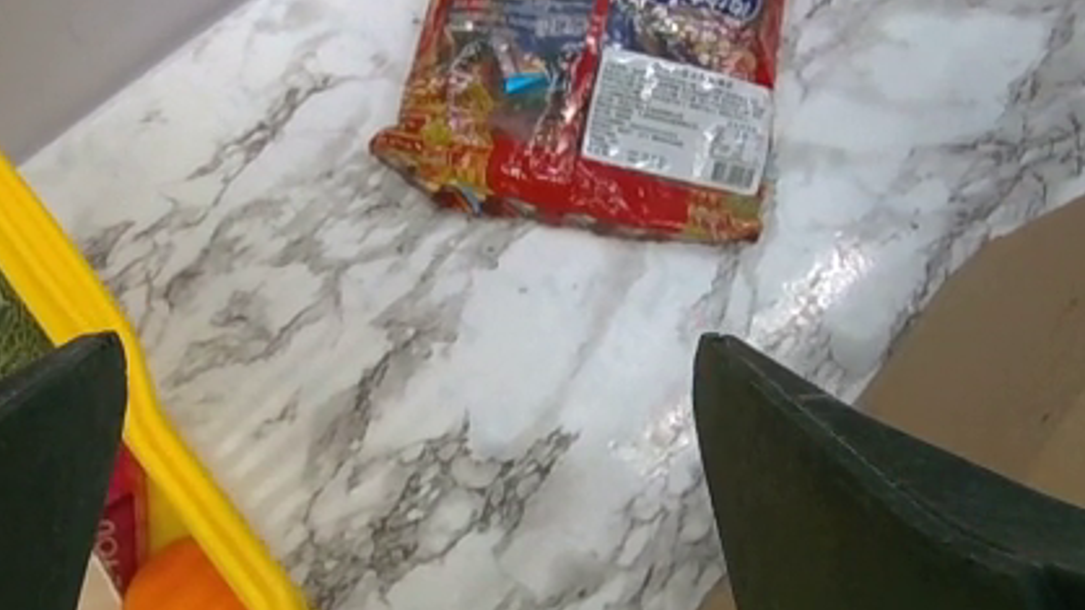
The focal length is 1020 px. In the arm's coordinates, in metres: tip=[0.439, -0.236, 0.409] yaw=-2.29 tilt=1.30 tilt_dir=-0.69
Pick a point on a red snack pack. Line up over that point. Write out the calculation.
Red snack pack: pixel (593, 68)
Where the gripper would land: (503, 586)
Offset right in the image ≈ 0.056 m
Offset up in the image ≈ 0.258 m
Image right, in the arm's axes = (cos(yaw), sin(yaw)) = (cos(-2.29), sin(-2.29)) = (-0.659, -0.752)
Image up, in the arm's axes = (-sin(yaw), cos(yaw)) = (0.752, -0.659)
Move = offset right × image right + offset up × image up = 0.056 × (-0.659, -0.752) + 0.258 × (0.752, -0.659) = (0.157, -0.212) m
Goal = tip + move = (0.439, -0.236) + (0.157, -0.212) = (0.596, -0.448) m
Distance to move = √(0.157² + (-0.212)²) = 0.264 m
Lined up before moving (within 0.02 m)? 0.264 ≥ 0.02, so no
